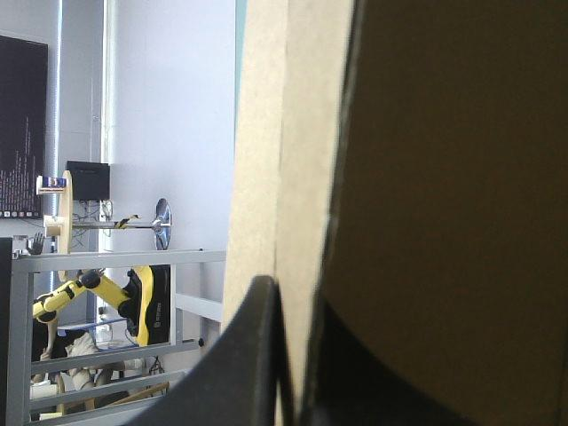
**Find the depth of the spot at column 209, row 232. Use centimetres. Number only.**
272.2

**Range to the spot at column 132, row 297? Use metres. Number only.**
2.796

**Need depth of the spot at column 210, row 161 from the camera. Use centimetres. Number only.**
272.9

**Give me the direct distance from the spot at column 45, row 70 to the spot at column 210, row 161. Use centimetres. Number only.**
250.6

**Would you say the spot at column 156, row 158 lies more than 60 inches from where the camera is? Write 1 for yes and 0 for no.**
1

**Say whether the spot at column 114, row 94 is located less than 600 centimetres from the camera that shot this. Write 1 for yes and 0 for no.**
1

